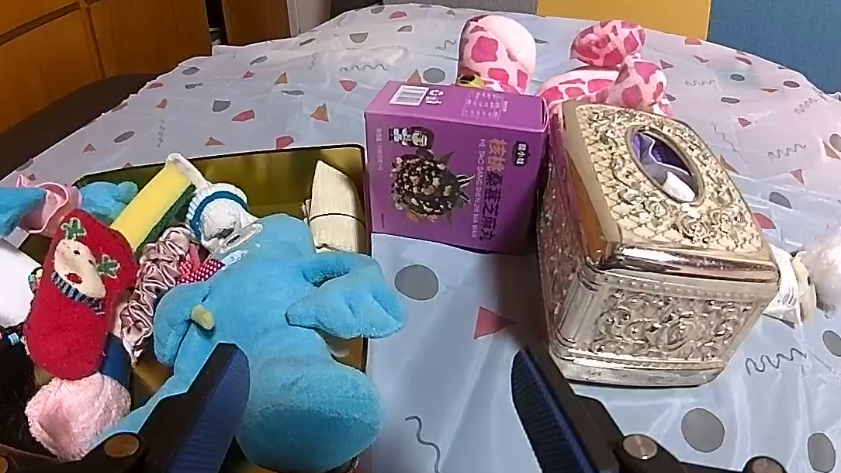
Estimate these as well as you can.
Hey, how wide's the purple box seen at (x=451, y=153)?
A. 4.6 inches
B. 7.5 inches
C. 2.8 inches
A. 4.6 inches
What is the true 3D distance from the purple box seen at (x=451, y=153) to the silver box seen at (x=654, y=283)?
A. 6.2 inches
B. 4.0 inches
A. 6.2 inches
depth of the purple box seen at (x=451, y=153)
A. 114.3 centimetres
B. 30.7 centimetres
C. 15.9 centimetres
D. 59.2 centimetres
B. 30.7 centimetres
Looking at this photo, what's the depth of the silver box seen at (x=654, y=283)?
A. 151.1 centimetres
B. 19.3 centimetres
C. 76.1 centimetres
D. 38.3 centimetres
B. 19.3 centimetres
